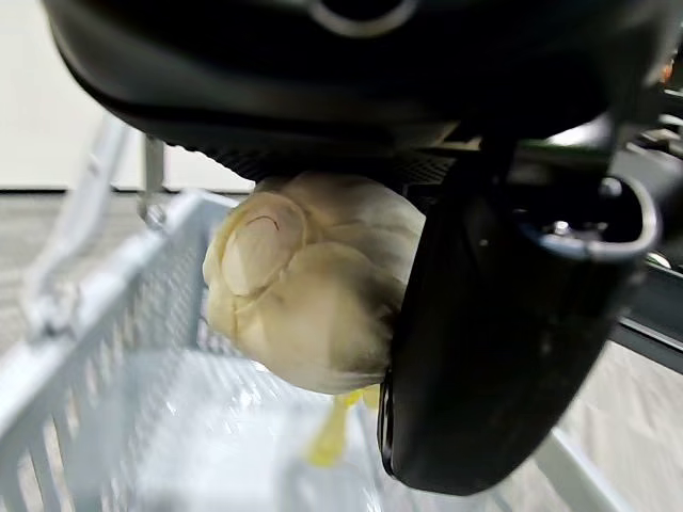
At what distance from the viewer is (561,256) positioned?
4.7cm

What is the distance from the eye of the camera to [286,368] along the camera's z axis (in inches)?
3.01

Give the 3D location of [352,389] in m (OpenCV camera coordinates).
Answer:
(-0.002, 0.029, 0.078)

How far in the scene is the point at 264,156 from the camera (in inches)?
2.77

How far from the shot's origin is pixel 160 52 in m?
0.044

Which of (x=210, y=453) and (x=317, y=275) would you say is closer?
(x=317, y=275)

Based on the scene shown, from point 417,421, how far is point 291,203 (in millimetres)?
57

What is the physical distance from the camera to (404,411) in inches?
2.80

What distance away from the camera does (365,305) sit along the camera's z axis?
73 mm

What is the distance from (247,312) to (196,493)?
11.92 inches

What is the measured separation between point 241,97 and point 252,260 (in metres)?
0.038

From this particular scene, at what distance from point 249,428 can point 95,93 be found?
36.5cm

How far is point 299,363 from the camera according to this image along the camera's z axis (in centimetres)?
7.5

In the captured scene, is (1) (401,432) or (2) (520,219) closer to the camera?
(2) (520,219)

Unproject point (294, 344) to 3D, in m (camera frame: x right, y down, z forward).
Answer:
(-0.015, 0.017, 0.075)

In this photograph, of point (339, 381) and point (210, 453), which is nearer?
point (339, 381)

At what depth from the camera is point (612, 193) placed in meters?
0.053

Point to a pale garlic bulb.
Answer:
(311, 285)
